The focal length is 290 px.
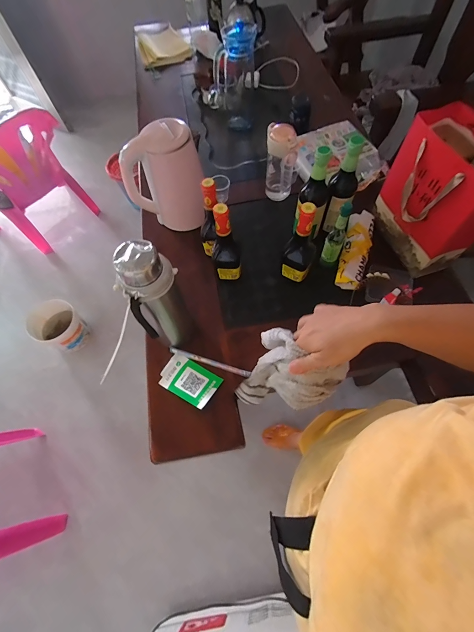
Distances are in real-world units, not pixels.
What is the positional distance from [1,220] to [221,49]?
165.0 centimetres

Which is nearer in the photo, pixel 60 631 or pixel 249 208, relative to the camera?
pixel 249 208

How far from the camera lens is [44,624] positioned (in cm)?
107.4

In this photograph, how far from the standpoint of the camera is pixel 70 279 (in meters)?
1.542

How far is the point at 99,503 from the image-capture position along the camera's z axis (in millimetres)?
1101

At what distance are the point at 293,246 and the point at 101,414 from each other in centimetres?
110.9

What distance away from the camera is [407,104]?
110.5 centimetres

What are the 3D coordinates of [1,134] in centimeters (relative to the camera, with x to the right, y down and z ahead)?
(-96.4, -74.5, 117.7)

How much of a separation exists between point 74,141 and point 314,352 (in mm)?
2444

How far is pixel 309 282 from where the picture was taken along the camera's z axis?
719 mm

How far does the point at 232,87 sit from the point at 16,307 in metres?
1.475

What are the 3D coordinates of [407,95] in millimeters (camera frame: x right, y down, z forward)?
(652, -844, 1102)

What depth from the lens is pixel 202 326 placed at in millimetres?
680

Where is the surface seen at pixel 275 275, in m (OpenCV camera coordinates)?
(0.098, -0.105, 0.741)

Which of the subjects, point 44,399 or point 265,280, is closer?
point 265,280

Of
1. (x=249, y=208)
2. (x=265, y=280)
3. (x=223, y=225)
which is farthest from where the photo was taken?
(x=249, y=208)

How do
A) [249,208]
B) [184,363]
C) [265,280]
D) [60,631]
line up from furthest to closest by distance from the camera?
[60,631] → [249,208] → [265,280] → [184,363]

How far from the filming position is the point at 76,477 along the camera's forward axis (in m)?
1.171

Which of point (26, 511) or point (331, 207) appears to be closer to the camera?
point (331, 207)

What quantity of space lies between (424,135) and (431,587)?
0.680 metres

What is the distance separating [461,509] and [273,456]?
111.0 cm

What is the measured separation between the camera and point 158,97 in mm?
1150

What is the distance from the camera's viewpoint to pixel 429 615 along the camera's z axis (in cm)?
15.7
